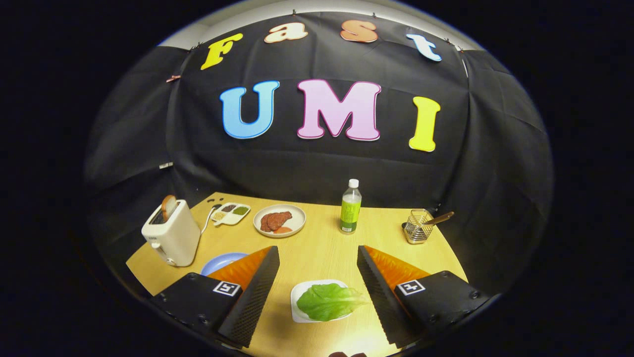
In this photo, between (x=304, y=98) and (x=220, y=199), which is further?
(x=220, y=199)

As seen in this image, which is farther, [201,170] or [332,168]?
[201,170]

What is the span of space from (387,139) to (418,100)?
29.9 centimetres

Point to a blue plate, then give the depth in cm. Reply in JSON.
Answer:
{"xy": [220, 262], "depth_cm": 34.5}

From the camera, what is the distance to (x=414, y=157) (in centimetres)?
69.6

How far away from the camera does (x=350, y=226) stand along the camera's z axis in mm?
528

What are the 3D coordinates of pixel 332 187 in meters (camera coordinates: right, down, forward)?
(0.050, 0.012, 0.784)

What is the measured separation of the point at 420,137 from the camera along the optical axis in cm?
65.2

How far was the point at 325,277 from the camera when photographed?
0.36 meters

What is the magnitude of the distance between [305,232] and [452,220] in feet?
2.90

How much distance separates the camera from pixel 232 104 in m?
0.63

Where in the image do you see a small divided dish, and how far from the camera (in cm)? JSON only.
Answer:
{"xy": [230, 213], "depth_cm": 61.4}

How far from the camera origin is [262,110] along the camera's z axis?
64.4 cm

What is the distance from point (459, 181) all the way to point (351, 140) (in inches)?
27.56

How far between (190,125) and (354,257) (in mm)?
1150

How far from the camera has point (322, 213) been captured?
68.9 centimetres

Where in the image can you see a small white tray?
(297, 297)

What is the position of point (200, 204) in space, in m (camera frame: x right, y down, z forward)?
(-0.662, 0.122, 0.700)

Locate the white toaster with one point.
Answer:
[171,238]

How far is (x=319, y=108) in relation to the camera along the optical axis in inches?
24.84

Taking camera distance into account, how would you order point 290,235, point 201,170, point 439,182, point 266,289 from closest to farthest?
point 266,289 < point 290,235 < point 439,182 < point 201,170

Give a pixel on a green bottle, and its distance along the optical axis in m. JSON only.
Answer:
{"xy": [350, 207], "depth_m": 0.500}

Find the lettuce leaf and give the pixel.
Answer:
(331, 301)
